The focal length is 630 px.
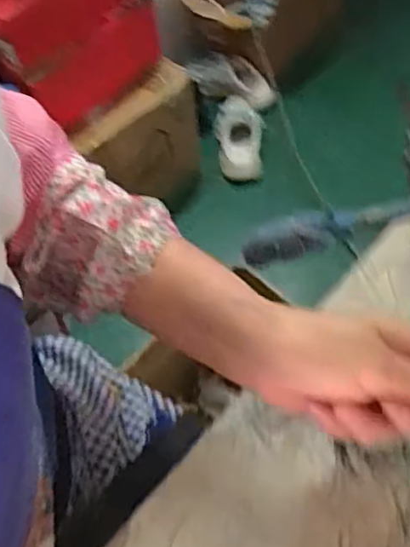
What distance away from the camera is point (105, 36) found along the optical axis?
1.118 metres

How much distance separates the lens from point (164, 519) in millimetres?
419

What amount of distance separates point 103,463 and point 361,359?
0.215 metres

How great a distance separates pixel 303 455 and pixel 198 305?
0.139m

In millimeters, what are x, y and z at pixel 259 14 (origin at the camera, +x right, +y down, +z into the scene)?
(149, -708, 1652)

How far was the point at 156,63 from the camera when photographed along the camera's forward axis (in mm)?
1195

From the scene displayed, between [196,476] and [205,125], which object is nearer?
[196,476]

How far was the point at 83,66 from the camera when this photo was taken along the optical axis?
3.746 feet

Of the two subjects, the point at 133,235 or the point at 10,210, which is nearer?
the point at 10,210

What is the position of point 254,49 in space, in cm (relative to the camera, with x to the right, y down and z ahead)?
(12.2, -54.6, 148.2)

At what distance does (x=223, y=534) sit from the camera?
0.413 meters

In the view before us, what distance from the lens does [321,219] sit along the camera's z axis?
0.424m

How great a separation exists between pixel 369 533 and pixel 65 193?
28.1cm

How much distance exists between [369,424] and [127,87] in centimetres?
100.3

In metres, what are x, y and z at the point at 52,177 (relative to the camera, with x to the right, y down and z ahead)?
(-0.098, -0.062, 0.397)

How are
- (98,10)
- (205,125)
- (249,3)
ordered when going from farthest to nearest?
(249,3)
(205,125)
(98,10)

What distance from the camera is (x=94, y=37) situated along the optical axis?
1111 millimetres

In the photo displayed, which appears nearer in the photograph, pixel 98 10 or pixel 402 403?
pixel 402 403

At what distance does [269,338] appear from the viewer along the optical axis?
35.6cm

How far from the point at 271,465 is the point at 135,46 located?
931 millimetres

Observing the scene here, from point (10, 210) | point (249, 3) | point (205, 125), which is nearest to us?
point (10, 210)

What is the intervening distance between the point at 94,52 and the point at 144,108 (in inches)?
6.58

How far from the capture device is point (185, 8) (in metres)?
1.404
